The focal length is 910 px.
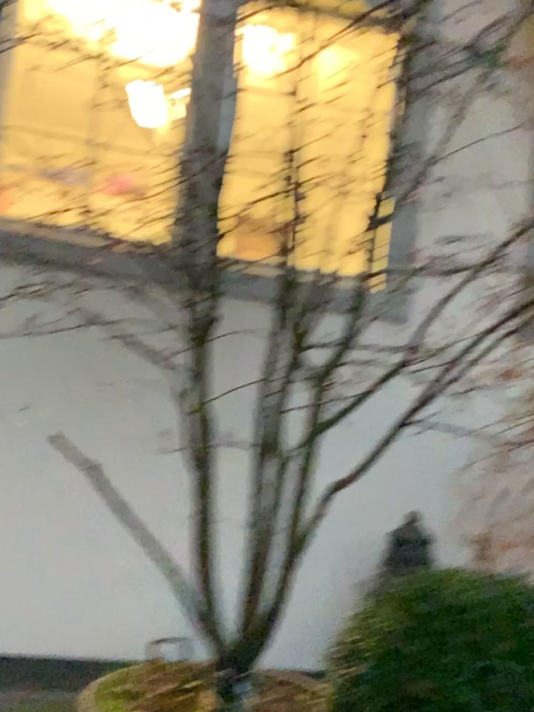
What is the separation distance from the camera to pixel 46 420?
383cm

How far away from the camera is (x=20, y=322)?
3759 millimetres

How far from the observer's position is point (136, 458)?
3.93m

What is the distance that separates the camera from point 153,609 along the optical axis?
3.88m

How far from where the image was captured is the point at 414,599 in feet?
5.60

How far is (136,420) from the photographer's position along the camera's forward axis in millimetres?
3937

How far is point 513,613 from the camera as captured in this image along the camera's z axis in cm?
169

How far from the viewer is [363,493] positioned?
3.82m
